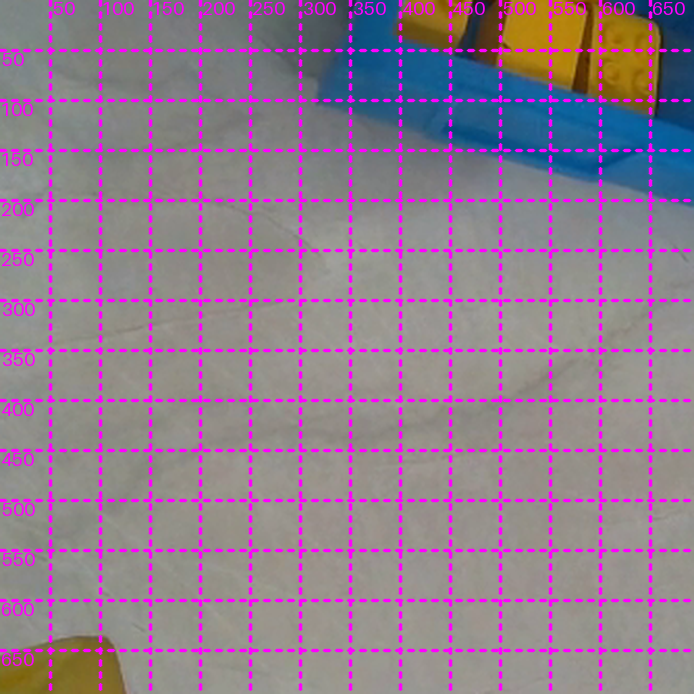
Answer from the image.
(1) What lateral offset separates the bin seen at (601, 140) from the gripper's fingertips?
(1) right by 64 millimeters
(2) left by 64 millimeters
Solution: (1)
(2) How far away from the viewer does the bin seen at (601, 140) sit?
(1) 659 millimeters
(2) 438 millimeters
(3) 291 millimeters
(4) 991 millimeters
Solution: (3)
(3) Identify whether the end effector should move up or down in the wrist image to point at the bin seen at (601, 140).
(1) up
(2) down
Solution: (1)
